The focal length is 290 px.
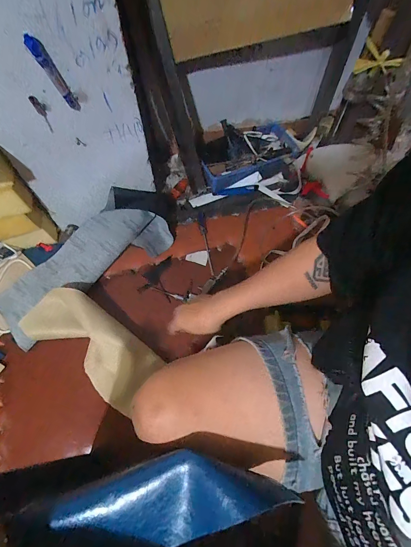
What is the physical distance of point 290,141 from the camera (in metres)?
1.000

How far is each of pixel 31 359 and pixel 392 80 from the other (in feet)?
3.572

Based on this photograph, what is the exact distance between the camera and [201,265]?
863 mm

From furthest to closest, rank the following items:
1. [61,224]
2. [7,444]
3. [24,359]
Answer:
1. [61,224]
2. [24,359]
3. [7,444]

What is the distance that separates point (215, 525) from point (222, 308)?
0.280 m

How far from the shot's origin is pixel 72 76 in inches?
22.32

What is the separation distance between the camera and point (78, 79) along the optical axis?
1.878ft

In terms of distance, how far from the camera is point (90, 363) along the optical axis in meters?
0.723

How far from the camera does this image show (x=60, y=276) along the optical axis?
32.08 inches

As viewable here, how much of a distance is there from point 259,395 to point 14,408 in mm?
639

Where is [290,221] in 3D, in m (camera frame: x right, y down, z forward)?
(0.271, -0.165, 0.934)

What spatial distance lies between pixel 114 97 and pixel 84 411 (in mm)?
706

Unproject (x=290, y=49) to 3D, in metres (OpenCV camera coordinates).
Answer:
(0.230, -0.605, 0.791)

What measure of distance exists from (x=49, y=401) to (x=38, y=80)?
69.2cm

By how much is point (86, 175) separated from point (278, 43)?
2.000 feet

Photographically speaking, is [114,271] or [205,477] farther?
[114,271]

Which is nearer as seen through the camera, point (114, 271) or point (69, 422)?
point (69, 422)

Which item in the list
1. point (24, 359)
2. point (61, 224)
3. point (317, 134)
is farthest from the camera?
point (317, 134)

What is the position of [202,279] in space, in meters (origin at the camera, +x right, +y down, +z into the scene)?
(-0.009, 0.016, 0.845)

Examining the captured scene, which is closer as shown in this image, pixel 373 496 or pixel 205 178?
pixel 373 496

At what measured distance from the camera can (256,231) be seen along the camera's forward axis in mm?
948

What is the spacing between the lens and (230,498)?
0.304 metres

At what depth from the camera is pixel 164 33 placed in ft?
2.057
